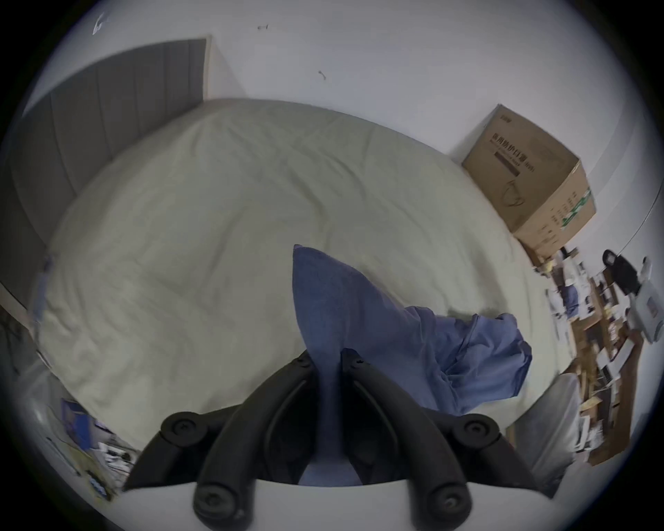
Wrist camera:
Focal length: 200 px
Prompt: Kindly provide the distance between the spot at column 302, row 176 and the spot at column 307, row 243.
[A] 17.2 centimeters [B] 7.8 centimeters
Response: A

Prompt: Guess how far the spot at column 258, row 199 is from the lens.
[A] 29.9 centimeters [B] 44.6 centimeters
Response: A

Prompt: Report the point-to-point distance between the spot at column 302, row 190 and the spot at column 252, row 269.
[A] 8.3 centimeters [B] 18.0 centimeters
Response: B

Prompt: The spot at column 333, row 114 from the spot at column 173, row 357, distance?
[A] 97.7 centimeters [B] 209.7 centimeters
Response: A

